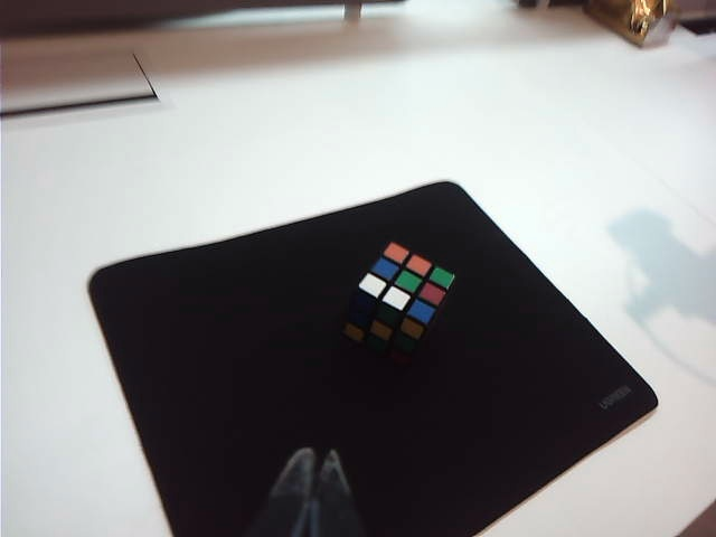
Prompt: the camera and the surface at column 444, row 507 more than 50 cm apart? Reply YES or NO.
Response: NO

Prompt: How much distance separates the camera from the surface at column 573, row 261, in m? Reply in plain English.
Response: Seen from the camera, the surface at column 573, row 261 lies at a depth of 0.506 m.

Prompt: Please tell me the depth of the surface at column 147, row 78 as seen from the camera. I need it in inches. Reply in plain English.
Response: The camera is separated from the surface at column 147, row 78 by 21.9 in.

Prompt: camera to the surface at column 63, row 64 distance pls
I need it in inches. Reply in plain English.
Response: The distance from the camera to the surface at column 63, row 64 is 21.3 in.

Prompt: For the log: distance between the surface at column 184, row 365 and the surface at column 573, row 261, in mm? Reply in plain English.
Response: The real-world distance between the surface at column 184, row 365 and the surface at column 573, row 261 is approximately 373 mm.

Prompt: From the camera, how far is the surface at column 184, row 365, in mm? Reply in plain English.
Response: The z-distance from the camera to the surface at column 184, row 365 is 353 mm.

